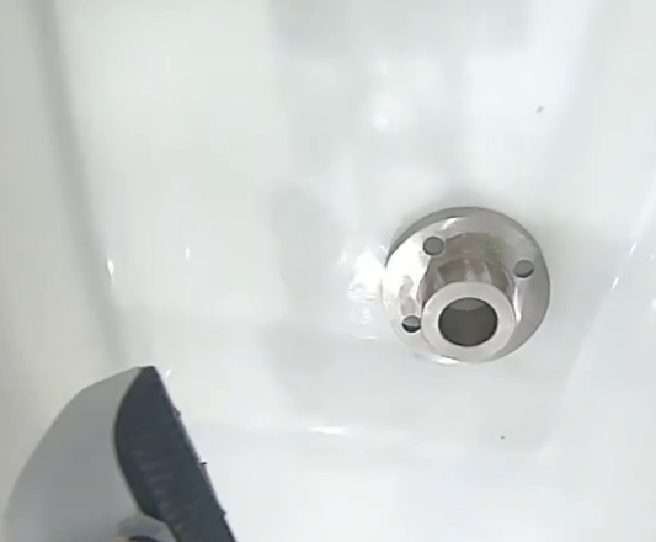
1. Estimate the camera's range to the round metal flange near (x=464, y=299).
18.1 centimetres
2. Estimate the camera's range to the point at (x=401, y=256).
19.4 centimetres
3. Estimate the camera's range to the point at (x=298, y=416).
23.9 centimetres
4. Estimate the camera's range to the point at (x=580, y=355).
20.8 centimetres
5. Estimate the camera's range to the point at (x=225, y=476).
26.0 centimetres
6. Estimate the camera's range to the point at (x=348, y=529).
26.8 centimetres
